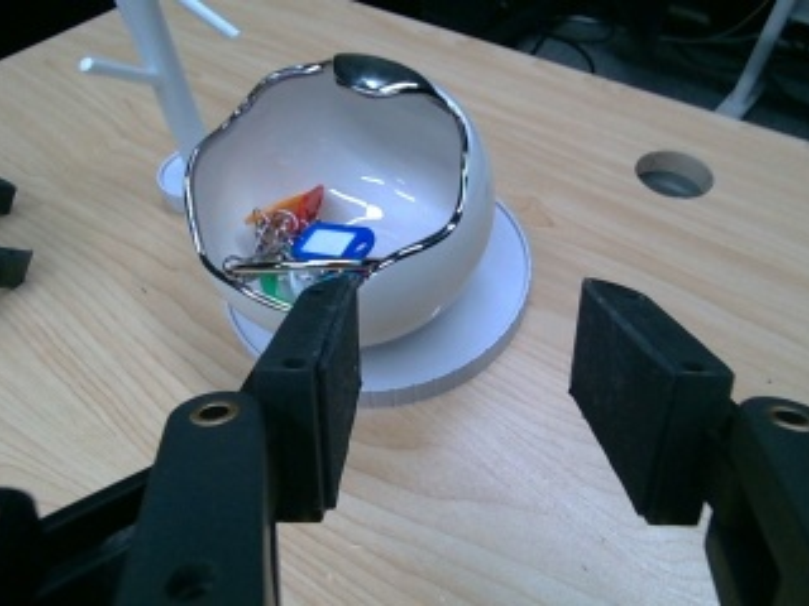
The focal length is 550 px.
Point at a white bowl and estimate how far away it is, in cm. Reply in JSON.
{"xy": [345, 124], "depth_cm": 27.8}
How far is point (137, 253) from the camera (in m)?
0.331
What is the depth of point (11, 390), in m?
0.275
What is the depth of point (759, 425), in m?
0.066
